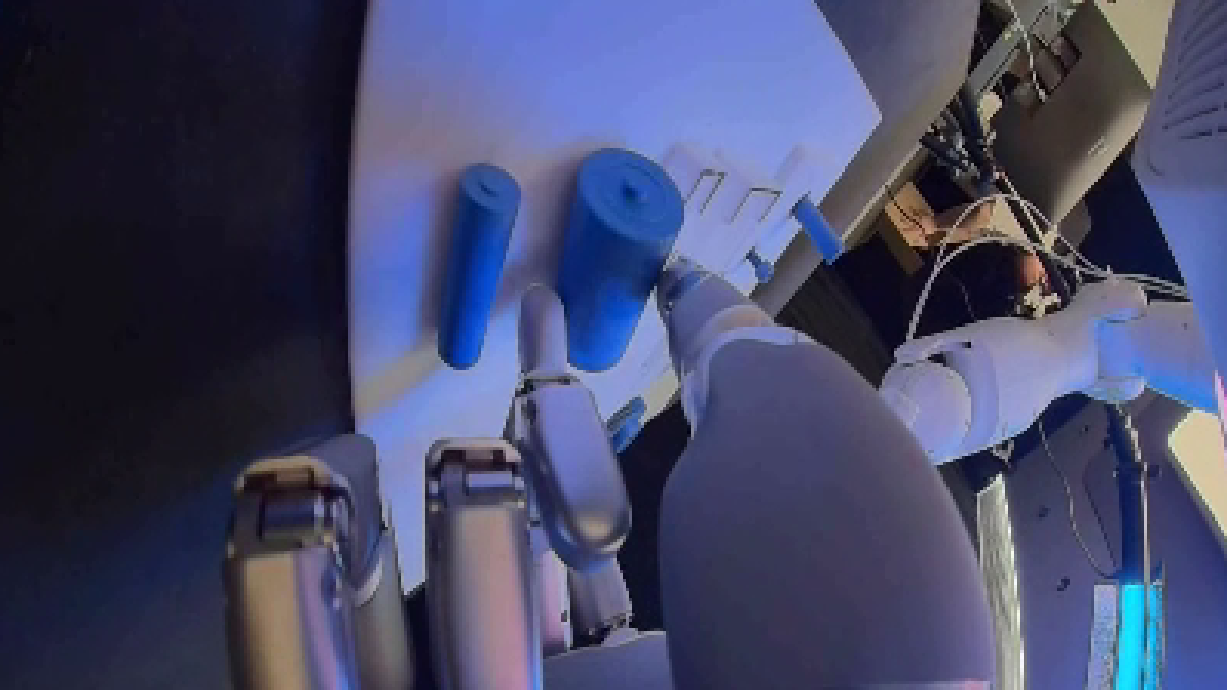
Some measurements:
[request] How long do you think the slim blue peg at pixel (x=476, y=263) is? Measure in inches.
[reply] Estimated 1.9 in.
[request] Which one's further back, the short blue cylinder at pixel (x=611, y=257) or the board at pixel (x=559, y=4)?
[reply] The farther one is the short blue cylinder.
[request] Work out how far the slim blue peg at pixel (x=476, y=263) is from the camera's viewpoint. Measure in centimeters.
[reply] It's roughly 9.2 cm from the lens.
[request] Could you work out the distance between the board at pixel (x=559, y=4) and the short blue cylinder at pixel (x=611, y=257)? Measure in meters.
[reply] About 0.052 m, straight-line.
